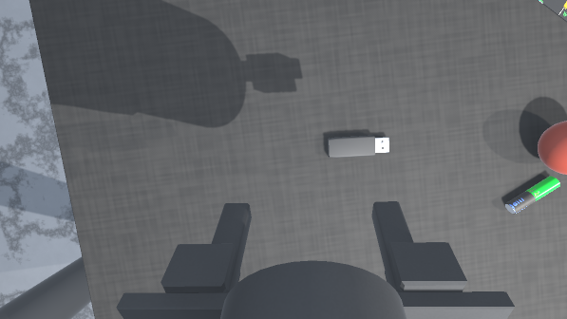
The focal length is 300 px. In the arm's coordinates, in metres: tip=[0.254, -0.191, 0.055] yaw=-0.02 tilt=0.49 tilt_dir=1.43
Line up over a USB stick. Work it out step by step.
USB stick: pixel (356, 146)
Going straight down, the gripper lands at: (303, 174)
Error right in the image ≈ 0.044 m
Error up in the image ≈ 0.023 m
Image right, in the arm's axes = (cos(yaw), sin(yaw)) = (cos(-0.02), sin(-0.02)) = (1.000, -0.020)
Image up, in the arm's axes = (-sin(yaw), cos(yaw)) = (0.020, 1.000)
Move = error right × image right + error up × image up = 0.044 × (1.000, -0.020) + 0.023 × (0.020, 1.000) = (0.044, 0.022) m
New position = tip + move = (0.254, -0.191) + (0.044, 0.022) = (0.298, -0.169) m
Distance to move = √(0.044² + 0.022²) = 0.049 m
Already lined up (within 0.02 m)? 0.049 ≥ 0.02, so no
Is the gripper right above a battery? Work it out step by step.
Battery: pixel (532, 195)
Going straight down, the gripper lands at: (303, 174)
Error right in the image ≈ 0.189 m
Error up in the image ≈ -0.020 m
Image right, in the arm's axes = (cos(yaw), sin(yaw)) = (cos(-0.02), sin(-0.02)) = (1.000, -0.020)
Image up, in the arm's axes = (-sin(yaw), cos(yaw)) = (0.020, 1.000)
Move = error right × image right + error up × image up = 0.189 × (1.000, -0.020) + (-0.020) × (0.020, 1.000) = (0.189, -0.024) m
New position = tip + move = (0.254, -0.191) + (0.189, -0.024) = (0.443, -0.215) m
Distance to move = √(0.189² + (-0.024)²) = 0.191 m
Lined up (within 0.02 m)? 0.191 ≥ 0.02, so no
